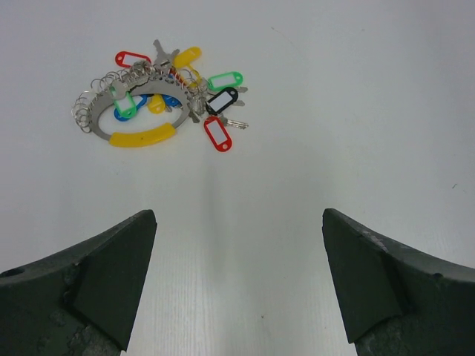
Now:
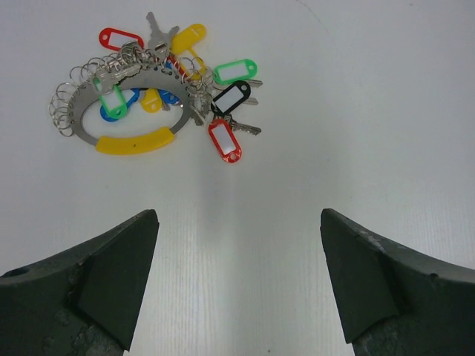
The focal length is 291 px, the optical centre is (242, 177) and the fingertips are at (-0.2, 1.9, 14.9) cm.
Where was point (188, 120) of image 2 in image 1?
[187, 118]
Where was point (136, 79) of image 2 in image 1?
[145, 87]
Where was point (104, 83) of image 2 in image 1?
[118, 90]
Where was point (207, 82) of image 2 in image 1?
[202, 89]
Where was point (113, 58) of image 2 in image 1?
[126, 73]
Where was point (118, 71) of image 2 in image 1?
[130, 81]
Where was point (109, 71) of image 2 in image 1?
[122, 81]
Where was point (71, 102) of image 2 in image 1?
[90, 106]
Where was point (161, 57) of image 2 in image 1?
[165, 71]
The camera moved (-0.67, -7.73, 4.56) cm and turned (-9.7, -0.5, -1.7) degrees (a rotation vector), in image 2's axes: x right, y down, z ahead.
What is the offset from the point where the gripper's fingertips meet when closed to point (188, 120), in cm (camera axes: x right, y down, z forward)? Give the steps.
Match in image 1: (187, 118)
Lens distortion: small
Without the rotation = (187, 118) rotated by (9.7, 0.5, 1.7) degrees = (189, 63)
Parallax in y = 63 - 120 = -57 px
Pixels from centre = 63 - 177 = -114 px
Depth = (focal length × move down - pixels from centre × move ahead) / parallax = (291 × (-7.73) - (-114) × 4.56) / (-57) = (-2249.43 - (-519.84)) / (-57) = -1729.59 / (-57) = 30.3 cm
Right of the camera = (x - centre x) × depth / focal length = (188 - 242) × 30.3 / 291 = -5.6 cm
Down from the camera = (y - centre y) × depth / focal length = (120 - 177) × 30.3 / 291 = -5.9 cm
Offset = (right, down, depth) - fingertips = (-5.6, -5.9, 30.3) - (-0.2, 1.9, 14.9) = (-5.4, -7.8, 15.4) cm
If I closed now, would that point be between the fingertips? no
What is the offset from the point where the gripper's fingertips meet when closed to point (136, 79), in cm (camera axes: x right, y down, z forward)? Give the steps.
Match in image 1: (145, 87)
Lens distortion: small
Without the rotation = (145, 87) rotated by (9.7, 0.5, 1.7) degrees = (145, 27)
Parallax in y = 27 - 79 = -52 px
Pixels from centre = 27 - 177 = -150 px
Depth = (focal length × move down - pixels from centre × move ahead) / parallax = (291 × (-7.73) - (-150) × 4.56) / (-52) = (-2249.43 - (-684)) / (-52) = -1565.43 / (-52) = 30.1 cm
Right of the camera = (x - centre x) × depth / focal length = (136 - 242) × 30.1 / 291 = -11.0 cm
Down from the camera = (y - centre y) × depth / focal length = (79 - 177) × 30.1 / 291 = -10.1 cm
Offset = (right, down, depth) - fingertips = (-11.0, -10.1, 30.1) - (-0.2, 1.9, 14.9) = (-10.8, -12.0, 15.2) cm
If I closed now, would that point be between the fingertips? no
